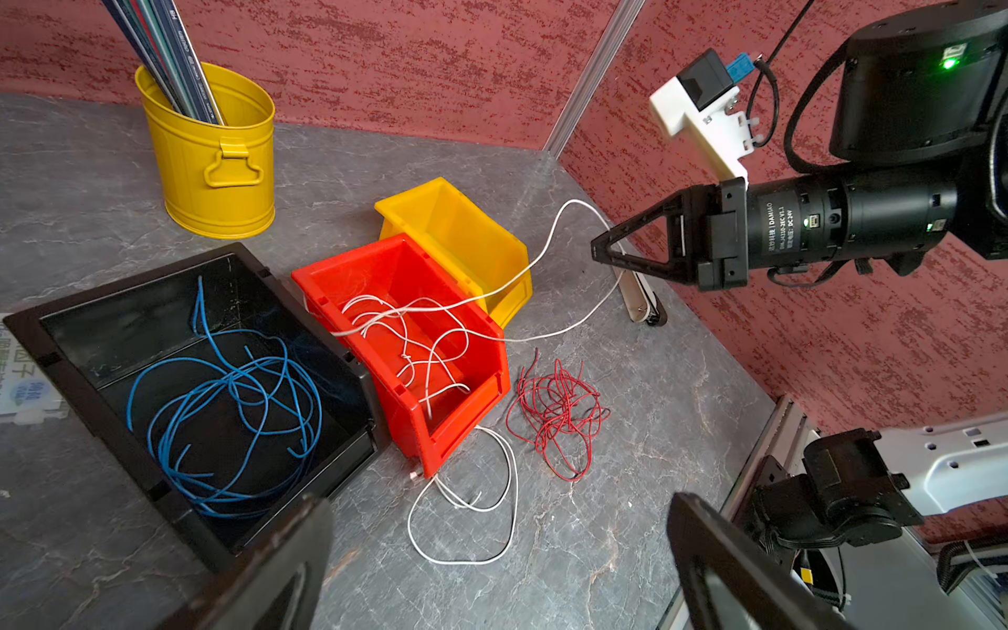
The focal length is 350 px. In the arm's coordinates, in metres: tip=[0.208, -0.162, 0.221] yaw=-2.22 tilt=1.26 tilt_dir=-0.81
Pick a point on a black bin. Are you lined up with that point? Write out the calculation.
Black bin: pixel (81, 381)
Going straight down, the gripper lands at: (362, 607)
Offset right in the picture ≈ -0.173 m
Offset up in the picture ≈ 0.074 m
Picture right, in the arm's axes = (cos(yaw), sin(yaw)) = (cos(-2.22), sin(-2.22)) = (-0.605, -0.797)
Picture up, in the arm's axes = (-sin(yaw), cos(yaw)) = (0.797, -0.605)
Move = offset right * picture right + offset up * picture up = -0.173 * (-0.605, -0.797) + 0.074 * (0.797, -0.605) = (0.164, 0.093) m
Goal = tip + move = (0.208, -0.162) + (0.164, 0.093) = (0.372, -0.069) m
Distance to move = sqrt(0.164^2 + 0.093^2) = 0.189 m
Lined up (within 0.02 m)? 0.189 >= 0.02, so no
